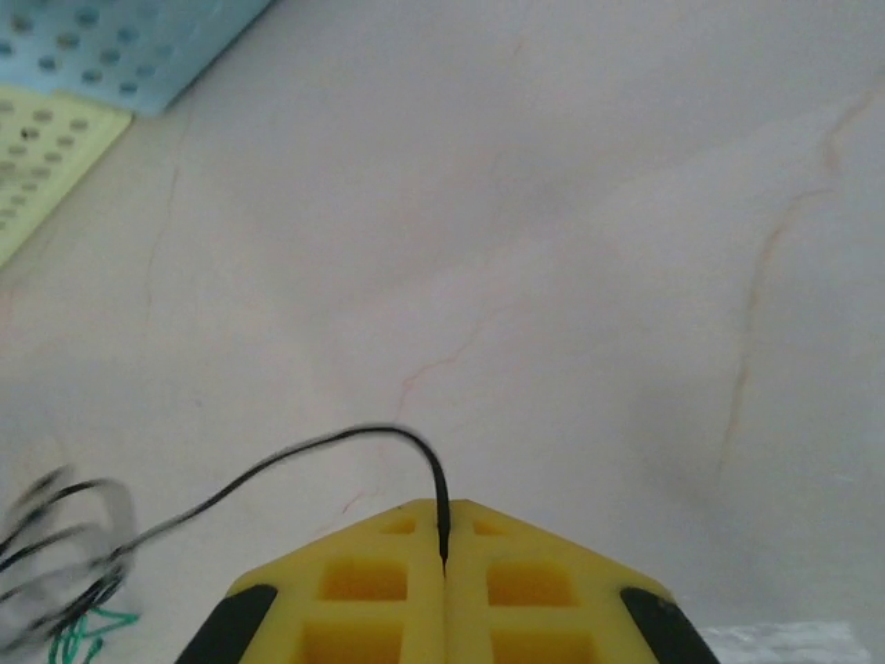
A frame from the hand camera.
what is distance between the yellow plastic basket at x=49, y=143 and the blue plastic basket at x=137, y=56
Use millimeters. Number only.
86
